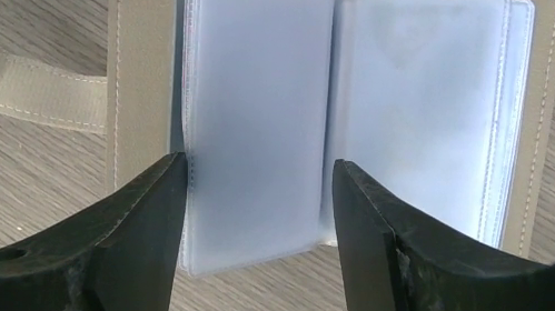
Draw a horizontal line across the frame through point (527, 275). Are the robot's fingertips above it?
yes
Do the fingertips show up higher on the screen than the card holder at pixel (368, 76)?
no
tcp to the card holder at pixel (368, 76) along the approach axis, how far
about 1.4 inches
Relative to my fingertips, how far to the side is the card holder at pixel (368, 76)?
right 1.5 inches
